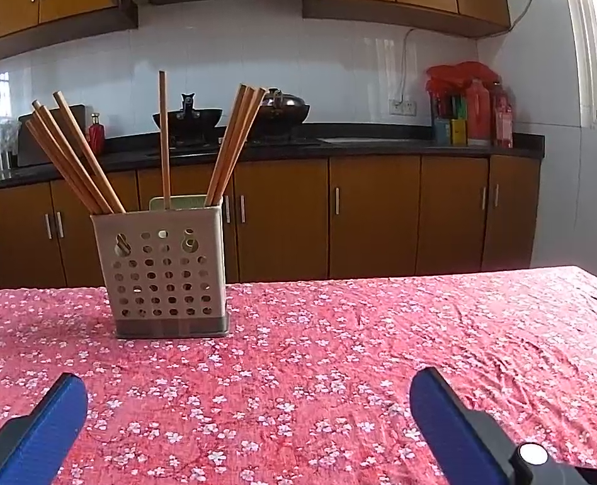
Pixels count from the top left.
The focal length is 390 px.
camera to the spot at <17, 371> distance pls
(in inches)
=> Looks like 12.4 in.
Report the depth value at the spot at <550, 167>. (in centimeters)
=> It's 169.9 cm away.
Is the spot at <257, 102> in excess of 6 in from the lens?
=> yes
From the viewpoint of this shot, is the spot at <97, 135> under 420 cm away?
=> yes
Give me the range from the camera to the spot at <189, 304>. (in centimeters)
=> 40.1 cm or so.
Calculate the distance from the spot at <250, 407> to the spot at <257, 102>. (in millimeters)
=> Close to 258 mm.
